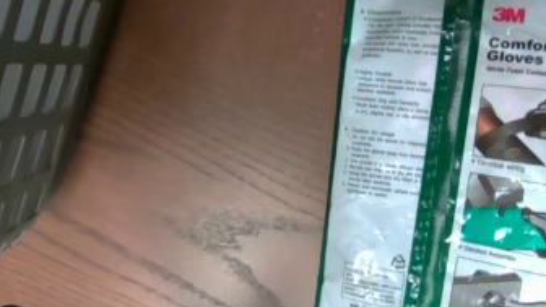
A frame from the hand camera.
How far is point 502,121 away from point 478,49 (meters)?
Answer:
Around 0.040 metres.
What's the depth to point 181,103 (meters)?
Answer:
Around 0.333 metres.
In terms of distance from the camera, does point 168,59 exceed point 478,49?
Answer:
Yes.
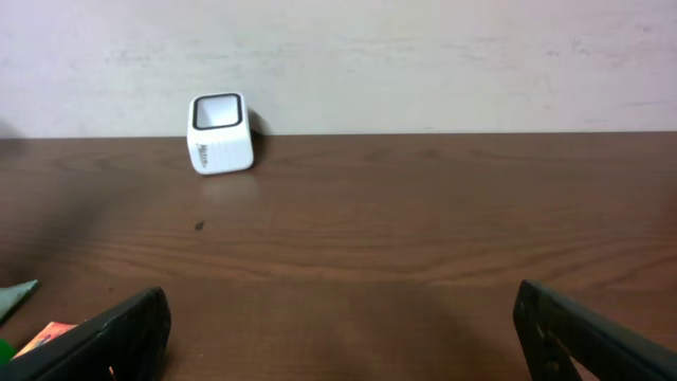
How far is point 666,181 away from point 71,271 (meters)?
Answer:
Around 0.707 metres.
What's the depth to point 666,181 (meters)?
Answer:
Around 0.438 metres.
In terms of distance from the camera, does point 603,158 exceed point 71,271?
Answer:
Yes.
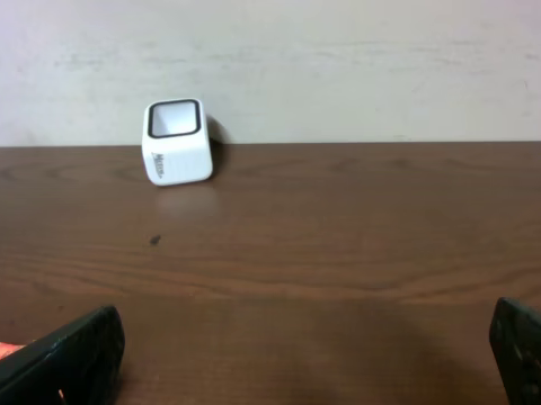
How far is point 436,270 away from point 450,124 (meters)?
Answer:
Around 0.315 metres.
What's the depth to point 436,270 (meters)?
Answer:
Around 0.330 metres.
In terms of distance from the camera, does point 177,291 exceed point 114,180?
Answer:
No.
